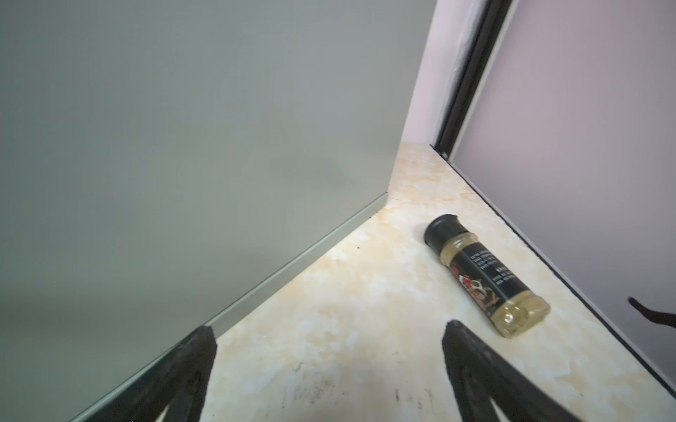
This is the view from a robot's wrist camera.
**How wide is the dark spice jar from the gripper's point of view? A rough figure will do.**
Around 0.04 metres across.

